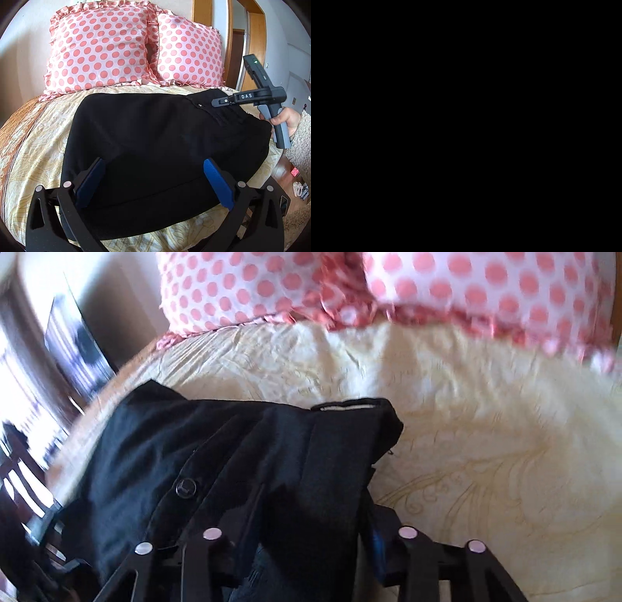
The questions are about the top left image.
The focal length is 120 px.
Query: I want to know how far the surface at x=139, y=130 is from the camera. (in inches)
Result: around 6in
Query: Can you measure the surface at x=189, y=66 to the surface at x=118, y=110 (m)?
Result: around 0.42m
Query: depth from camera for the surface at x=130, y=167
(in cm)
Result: around 11cm
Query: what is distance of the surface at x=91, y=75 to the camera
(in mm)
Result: around 356mm
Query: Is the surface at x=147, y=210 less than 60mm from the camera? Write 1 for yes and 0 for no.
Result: 0
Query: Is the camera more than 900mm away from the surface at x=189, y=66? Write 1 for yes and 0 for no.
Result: 0
